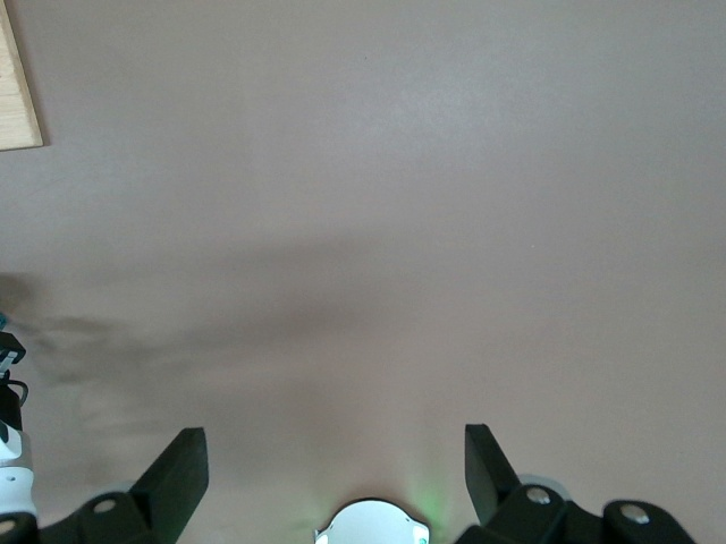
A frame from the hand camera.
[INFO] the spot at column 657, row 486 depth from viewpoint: 70.0 centimeters.
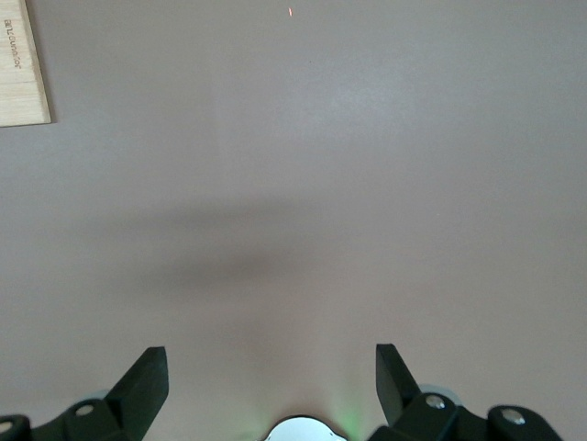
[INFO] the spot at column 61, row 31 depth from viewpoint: 56.0 centimeters.
